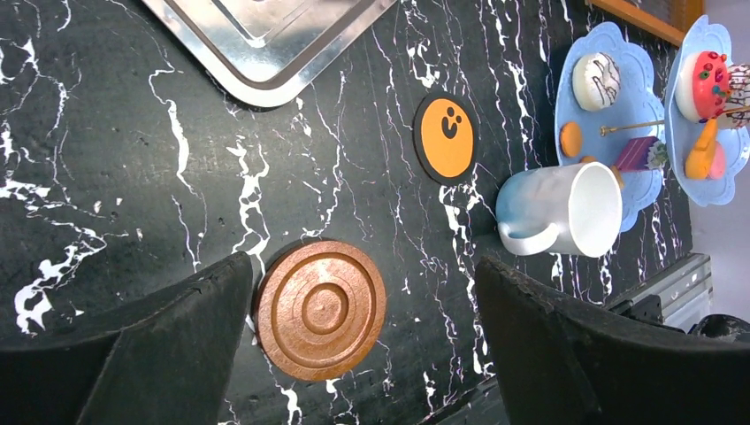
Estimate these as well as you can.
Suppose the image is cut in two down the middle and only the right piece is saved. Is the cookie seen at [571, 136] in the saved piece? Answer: yes
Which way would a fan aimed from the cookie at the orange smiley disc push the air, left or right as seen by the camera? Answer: left
